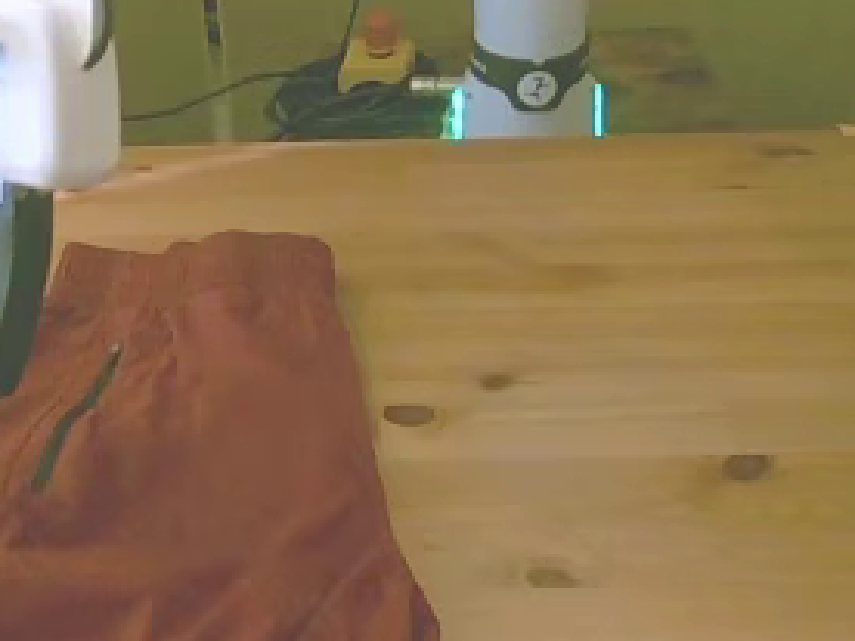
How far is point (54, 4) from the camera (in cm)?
46.0
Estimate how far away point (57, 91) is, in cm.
46.0
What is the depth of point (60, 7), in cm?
46.2
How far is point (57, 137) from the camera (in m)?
0.46
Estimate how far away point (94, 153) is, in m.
0.48
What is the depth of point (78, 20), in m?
0.47
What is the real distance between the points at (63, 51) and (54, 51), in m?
0.004
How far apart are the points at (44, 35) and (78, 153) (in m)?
0.05
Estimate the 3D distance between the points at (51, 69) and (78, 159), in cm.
3.6
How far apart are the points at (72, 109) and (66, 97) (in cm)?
0.6
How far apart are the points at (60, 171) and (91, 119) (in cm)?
2.4
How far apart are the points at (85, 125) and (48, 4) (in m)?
0.05
